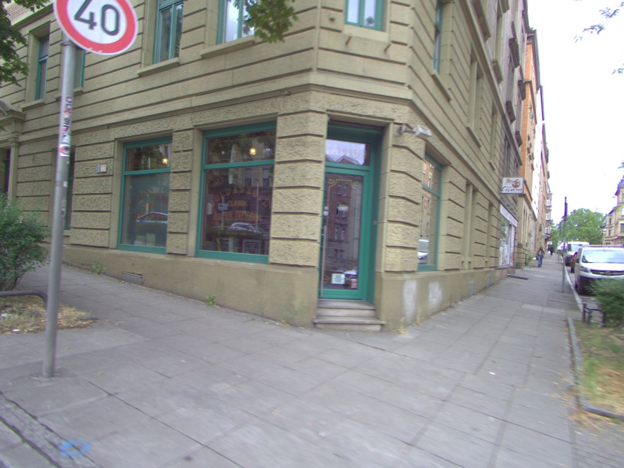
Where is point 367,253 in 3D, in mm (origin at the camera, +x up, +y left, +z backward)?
(-328, -968, -6573)

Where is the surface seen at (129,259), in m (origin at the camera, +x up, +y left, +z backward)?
(-0.50, 3.71, -7.93)

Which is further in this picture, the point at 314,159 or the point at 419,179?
the point at 419,179

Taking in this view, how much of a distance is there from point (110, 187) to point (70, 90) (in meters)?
5.88

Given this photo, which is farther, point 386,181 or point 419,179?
point 419,179

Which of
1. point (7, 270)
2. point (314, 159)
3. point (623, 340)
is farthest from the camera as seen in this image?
point (623, 340)

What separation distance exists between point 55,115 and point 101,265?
4.46 metres

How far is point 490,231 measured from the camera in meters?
14.2

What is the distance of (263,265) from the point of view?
6.24m

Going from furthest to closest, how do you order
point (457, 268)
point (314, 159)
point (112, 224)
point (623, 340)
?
point (457, 268)
point (112, 224)
point (623, 340)
point (314, 159)

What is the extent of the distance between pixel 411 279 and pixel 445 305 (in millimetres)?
2411

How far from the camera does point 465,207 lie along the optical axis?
10362 millimetres

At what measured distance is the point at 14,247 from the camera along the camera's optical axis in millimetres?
4449

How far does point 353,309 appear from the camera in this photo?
6.06 meters

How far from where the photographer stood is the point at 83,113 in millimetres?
9394

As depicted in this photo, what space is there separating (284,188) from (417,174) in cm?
228

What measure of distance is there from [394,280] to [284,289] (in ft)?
5.60

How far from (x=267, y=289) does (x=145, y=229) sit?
27.8 ft

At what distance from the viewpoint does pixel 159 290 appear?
7.36m

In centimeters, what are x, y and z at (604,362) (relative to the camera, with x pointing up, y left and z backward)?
(-159, -378, -482)

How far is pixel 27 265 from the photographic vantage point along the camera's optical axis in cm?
453

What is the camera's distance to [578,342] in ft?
20.5

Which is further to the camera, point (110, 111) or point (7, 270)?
point (110, 111)
